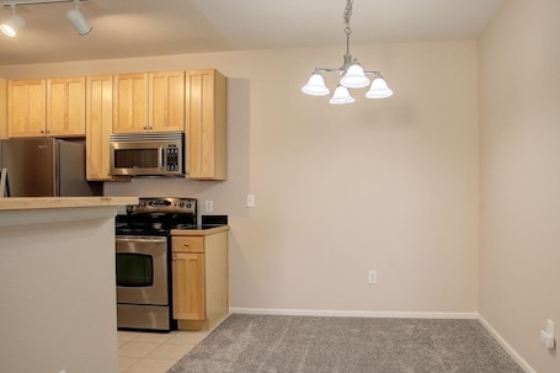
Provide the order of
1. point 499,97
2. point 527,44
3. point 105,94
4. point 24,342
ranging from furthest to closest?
point 105,94, point 499,97, point 527,44, point 24,342

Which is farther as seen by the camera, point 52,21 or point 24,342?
point 52,21

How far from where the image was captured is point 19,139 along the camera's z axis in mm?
3671

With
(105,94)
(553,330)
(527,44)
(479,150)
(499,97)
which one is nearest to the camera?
(553,330)

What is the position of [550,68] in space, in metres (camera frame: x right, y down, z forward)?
(1.55, -0.68, 1.87)

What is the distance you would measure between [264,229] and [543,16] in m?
2.80

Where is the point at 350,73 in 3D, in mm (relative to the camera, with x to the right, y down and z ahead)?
(435, -687, 2143)

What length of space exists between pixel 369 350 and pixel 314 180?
1634 millimetres

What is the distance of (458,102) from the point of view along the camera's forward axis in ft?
10.6

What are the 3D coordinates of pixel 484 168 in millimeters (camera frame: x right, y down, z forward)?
(1844, -167, 3005)

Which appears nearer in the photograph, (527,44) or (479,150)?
(527,44)

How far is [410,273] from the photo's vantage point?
3.30 meters

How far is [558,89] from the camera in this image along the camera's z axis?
1.79 meters

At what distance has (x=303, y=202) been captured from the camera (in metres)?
3.55

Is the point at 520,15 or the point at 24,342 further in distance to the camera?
the point at 520,15

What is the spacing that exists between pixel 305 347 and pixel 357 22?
270 cm

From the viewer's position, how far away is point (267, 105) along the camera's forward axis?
3.67 m

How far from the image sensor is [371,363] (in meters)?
2.37

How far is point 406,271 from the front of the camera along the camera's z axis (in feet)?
10.9

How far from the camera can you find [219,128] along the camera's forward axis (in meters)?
3.59

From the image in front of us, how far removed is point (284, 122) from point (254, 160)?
495mm

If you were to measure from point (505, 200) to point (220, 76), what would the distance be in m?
2.81

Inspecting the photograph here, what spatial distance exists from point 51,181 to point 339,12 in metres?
2.98
